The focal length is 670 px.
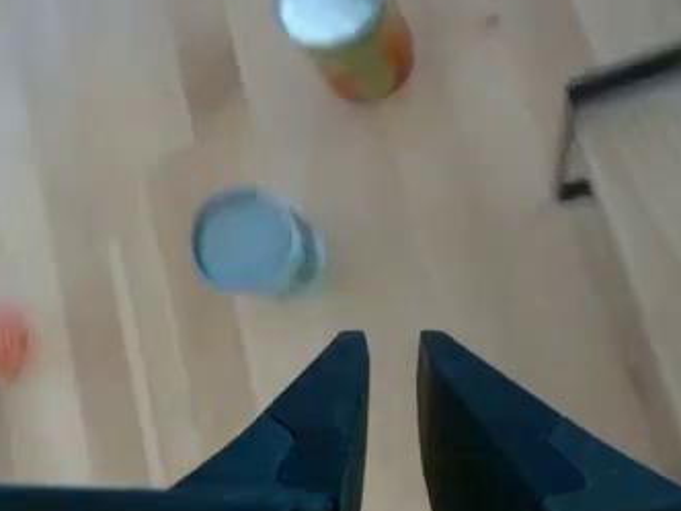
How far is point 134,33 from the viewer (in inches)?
21.04

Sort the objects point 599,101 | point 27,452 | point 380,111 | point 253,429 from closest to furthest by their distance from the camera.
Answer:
point 253,429, point 599,101, point 380,111, point 27,452

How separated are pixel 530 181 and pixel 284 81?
19.4 cm

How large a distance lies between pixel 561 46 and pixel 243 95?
22.9 cm

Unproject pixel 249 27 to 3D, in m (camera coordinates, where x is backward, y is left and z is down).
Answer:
(-0.506, 0.071, -0.175)

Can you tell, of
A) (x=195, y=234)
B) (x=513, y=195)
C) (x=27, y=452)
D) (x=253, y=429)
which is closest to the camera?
(x=253, y=429)

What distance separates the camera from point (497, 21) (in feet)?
1.491

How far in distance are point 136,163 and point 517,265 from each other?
0.980 feet

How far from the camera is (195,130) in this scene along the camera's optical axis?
507mm

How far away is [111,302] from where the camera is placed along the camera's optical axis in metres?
0.506

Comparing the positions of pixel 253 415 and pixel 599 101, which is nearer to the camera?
pixel 599 101

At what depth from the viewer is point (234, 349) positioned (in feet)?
1.556

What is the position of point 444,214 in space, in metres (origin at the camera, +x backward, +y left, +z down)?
(-0.447, -0.069, -0.028)

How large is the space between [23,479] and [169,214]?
0.765ft

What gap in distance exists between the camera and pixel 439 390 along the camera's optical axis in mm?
88

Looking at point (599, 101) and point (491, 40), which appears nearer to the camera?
point (599, 101)

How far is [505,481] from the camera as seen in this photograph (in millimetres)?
67

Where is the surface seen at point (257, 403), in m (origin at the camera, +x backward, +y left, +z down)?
(-0.465, 0.058, 0.103)

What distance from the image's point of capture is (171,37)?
52.4cm

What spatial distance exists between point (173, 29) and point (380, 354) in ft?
0.997

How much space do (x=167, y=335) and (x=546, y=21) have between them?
34.7cm

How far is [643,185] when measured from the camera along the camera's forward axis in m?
0.275

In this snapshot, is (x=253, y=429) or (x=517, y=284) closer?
(x=253, y=429)
